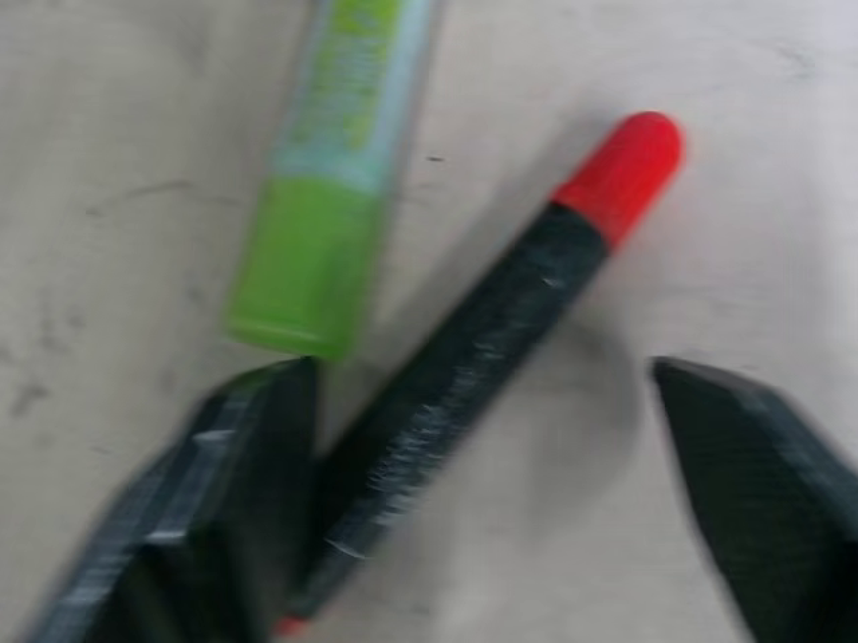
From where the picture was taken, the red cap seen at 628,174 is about 10.5 centimetres away.
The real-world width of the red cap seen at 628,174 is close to 1.5 centimetres.
